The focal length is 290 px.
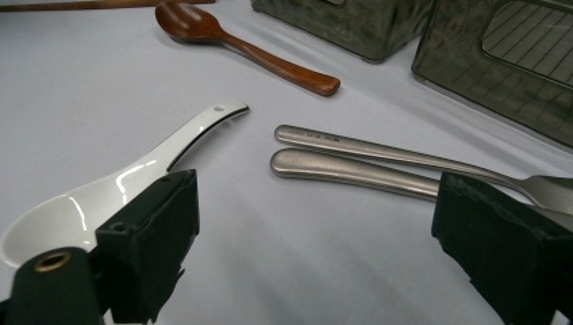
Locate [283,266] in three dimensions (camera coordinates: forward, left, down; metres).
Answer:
(0.125, 0.001, 0.044)

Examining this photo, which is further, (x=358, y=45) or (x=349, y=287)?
(x=358, y=45)

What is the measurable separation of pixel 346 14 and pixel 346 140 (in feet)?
0.335

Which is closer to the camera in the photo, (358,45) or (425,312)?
(425,312)

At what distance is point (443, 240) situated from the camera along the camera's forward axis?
0.290ft

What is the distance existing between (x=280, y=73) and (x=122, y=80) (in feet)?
0.390

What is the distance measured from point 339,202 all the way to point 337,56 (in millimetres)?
130

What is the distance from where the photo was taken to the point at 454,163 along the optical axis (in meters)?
0.151

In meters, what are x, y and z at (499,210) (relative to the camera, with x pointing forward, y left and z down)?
(0.069, -0.051, 0.011)

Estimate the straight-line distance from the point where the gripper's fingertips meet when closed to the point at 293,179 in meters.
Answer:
0.041

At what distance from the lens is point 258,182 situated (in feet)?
0.504

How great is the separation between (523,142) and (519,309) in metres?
0.134

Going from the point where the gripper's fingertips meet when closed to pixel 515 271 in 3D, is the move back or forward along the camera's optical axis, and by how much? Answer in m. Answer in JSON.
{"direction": "back", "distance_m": 0.048}

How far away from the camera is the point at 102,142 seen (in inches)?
7.00

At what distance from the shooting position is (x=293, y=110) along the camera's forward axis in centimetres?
18.7

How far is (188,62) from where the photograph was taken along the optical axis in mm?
228

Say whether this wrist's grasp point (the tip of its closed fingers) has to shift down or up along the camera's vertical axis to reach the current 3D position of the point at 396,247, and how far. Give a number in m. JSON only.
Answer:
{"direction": "down", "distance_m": 0.028}

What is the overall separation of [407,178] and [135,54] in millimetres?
228

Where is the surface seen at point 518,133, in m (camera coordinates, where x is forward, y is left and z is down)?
(0.167, -0.134, -0.017)

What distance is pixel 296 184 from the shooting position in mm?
151

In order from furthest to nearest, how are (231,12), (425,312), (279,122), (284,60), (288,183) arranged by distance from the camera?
(231,12) > (284,60) > (279,122) > (288,183) > (425,312)

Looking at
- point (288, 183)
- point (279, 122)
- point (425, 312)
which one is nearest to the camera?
point (425, 312)

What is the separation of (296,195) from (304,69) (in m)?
0.098

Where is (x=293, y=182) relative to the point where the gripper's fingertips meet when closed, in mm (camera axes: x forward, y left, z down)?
(40, 5, 1)

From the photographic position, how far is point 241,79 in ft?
0.691

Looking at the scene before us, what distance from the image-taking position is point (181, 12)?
245mm

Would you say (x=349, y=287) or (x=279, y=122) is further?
(x=279, y=122)
